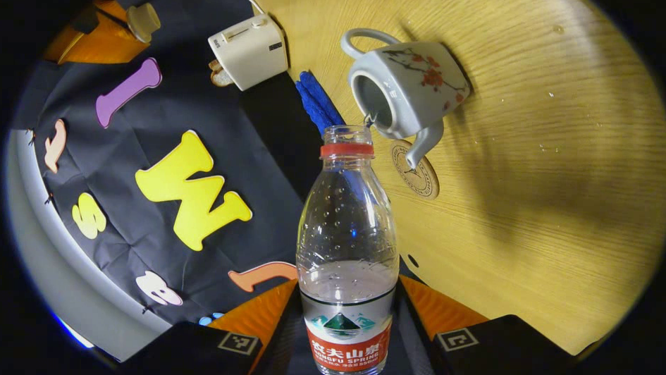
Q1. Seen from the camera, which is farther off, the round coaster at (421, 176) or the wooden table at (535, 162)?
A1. The round coaster.

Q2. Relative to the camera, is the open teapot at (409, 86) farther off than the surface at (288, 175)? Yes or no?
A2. No.

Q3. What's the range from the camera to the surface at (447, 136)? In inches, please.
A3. 6.2 inches.

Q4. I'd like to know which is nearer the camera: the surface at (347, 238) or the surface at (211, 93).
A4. The surface at (347, 238).

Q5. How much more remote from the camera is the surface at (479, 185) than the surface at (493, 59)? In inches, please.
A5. 3.1 inches.

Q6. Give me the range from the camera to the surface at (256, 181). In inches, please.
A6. 23.5 inches.

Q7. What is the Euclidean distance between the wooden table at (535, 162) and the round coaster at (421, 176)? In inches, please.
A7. 6.1 inches.

